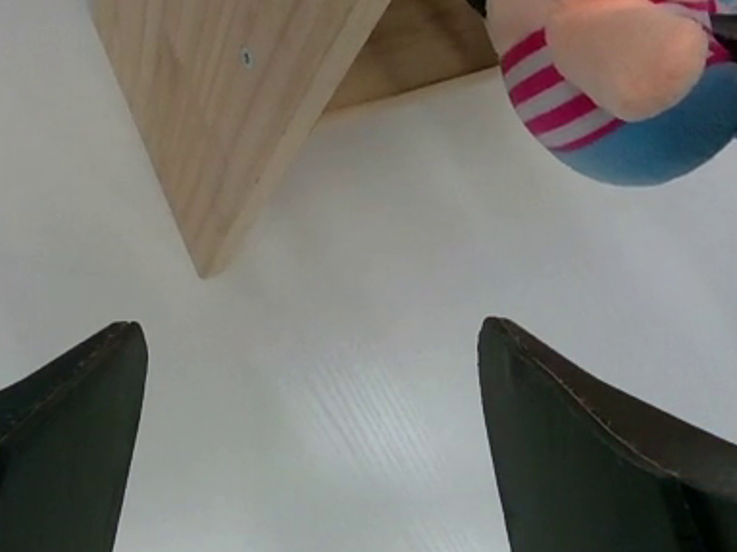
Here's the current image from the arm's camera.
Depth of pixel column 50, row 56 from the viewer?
48 centimeters
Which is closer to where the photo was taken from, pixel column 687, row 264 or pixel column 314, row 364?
pixel column 314, row 364
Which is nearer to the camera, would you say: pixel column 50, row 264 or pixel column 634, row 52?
pixel column 634, row 52
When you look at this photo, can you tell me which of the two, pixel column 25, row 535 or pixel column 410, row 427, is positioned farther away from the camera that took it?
pixel column 410, row 427
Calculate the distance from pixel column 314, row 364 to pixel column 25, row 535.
39 centimeters
